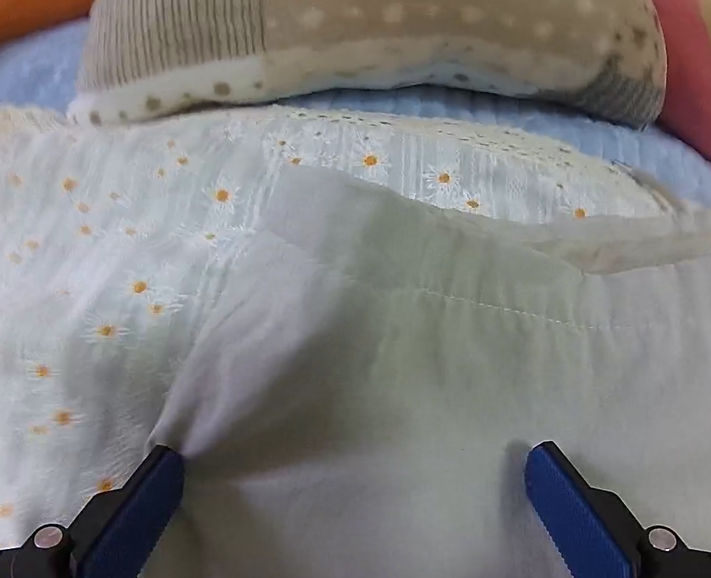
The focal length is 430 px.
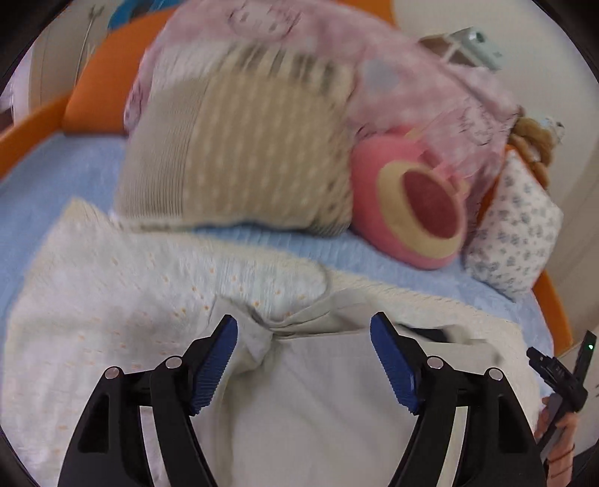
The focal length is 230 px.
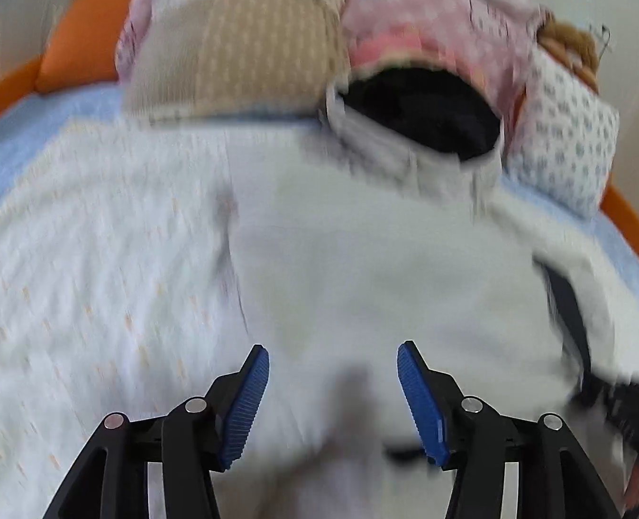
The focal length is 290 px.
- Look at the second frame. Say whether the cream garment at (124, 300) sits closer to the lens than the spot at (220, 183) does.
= Yes.
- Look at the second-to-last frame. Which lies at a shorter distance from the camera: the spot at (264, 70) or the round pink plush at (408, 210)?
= spot at (264, 70)
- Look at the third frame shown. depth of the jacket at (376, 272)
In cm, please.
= 16.0
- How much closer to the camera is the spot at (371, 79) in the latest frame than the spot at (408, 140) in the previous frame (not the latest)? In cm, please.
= 6.4
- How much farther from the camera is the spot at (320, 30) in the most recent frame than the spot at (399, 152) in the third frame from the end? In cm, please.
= 19.6
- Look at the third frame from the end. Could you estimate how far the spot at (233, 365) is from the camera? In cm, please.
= 11.2
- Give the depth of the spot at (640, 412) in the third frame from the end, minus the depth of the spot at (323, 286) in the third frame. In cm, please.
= -4.3
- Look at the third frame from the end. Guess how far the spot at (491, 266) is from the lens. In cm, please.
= 13.6
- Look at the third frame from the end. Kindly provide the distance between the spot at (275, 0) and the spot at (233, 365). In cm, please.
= 18.5
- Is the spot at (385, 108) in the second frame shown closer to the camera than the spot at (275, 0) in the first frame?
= No.
